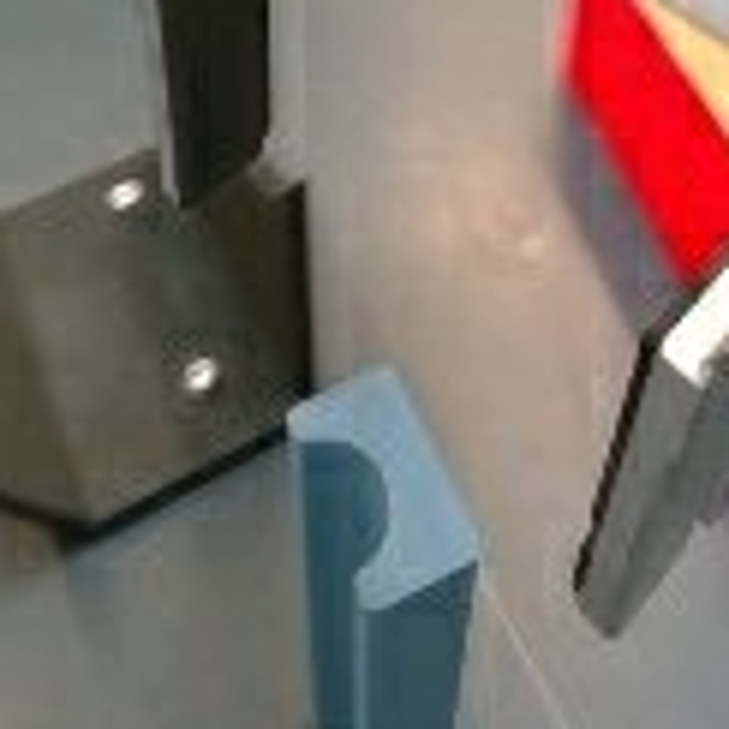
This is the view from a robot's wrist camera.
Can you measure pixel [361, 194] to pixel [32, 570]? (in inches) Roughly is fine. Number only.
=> 6
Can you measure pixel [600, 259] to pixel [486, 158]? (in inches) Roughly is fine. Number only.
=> 2
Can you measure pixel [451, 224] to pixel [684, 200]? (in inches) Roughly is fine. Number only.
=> 3
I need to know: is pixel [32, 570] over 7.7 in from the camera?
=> Yes
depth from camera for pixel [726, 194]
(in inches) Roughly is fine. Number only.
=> 12
